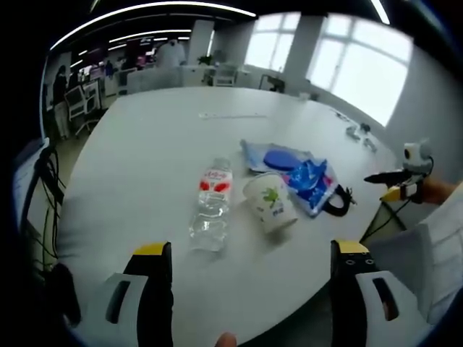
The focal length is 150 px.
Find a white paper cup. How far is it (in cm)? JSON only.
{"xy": [265, 193], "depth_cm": 22.7}
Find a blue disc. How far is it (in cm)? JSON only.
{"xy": [278, 159], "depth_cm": 38.0}
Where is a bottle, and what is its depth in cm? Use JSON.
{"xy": [207, 227], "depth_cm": 18.9}
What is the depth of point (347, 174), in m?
0.443
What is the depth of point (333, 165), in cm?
46.3
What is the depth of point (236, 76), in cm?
281.5
